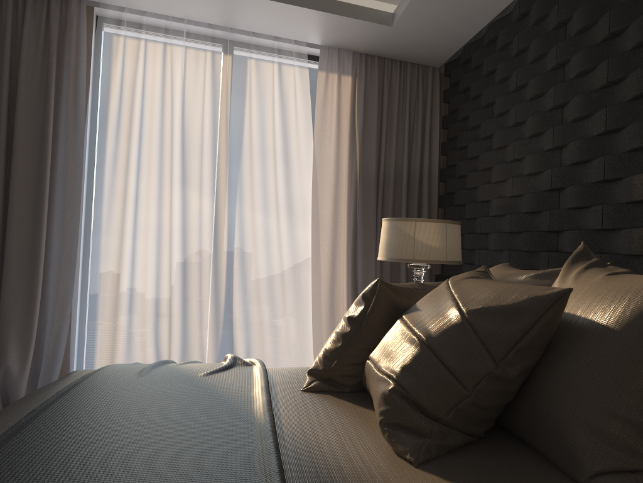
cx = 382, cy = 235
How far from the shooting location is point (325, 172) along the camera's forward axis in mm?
3950

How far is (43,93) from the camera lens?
3260mm

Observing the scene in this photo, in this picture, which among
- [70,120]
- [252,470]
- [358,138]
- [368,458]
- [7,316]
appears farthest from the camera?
[358,138]

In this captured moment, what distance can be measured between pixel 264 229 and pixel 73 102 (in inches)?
54.3

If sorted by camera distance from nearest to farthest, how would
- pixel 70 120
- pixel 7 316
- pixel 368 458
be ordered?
pixel 368 458, pixel 7 316, pixel 70 120

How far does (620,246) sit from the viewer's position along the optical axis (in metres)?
2.16

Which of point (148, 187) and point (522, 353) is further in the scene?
point (148, 187)

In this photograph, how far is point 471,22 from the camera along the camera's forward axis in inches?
135

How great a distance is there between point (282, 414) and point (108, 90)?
2.78 metres

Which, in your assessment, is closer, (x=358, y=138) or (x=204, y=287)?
(x=204, y=287)

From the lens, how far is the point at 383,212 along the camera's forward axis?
413cm

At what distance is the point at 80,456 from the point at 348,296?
292 cm

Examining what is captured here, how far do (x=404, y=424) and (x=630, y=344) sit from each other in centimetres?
52

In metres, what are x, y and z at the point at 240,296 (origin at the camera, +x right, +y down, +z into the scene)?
(-0.97, 0.41, 3.79)

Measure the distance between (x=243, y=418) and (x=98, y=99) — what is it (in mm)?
2784

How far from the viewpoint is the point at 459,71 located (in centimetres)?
392

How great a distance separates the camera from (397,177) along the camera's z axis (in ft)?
13.9

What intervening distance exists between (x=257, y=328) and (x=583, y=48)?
2.64 metres

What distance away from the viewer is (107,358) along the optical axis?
3.42m

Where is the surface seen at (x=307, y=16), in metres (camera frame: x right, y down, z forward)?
(-0.47, -1.37, 3.46)

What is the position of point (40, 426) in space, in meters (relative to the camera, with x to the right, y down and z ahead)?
(-0.81, 0.45, 1.31)

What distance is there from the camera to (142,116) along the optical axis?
351 centimetres

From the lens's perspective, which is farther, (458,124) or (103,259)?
(458,124)
